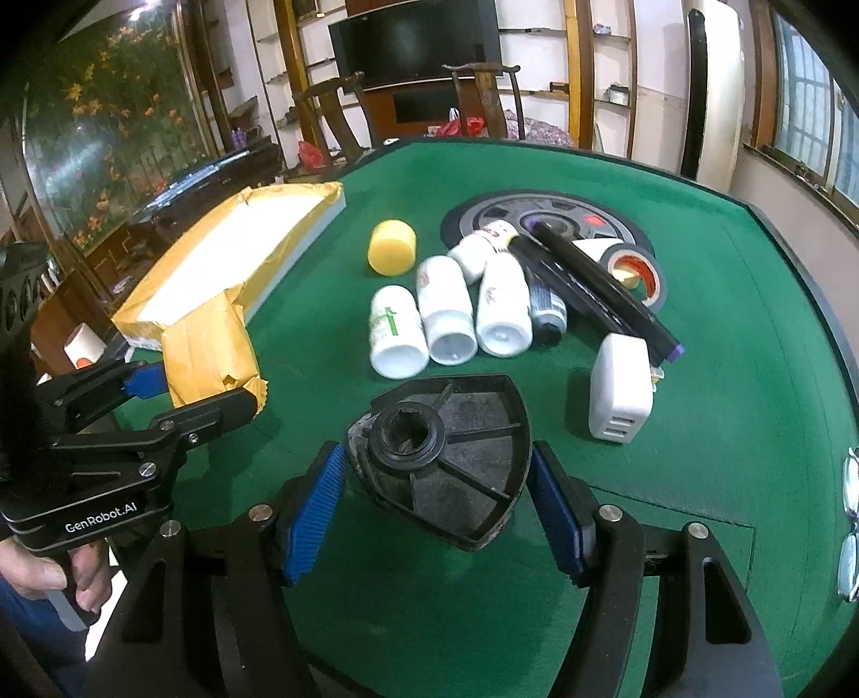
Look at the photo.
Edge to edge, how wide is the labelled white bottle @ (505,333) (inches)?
around 1.2 inches
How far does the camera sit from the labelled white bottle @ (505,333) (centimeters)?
around 19.4 centimeters
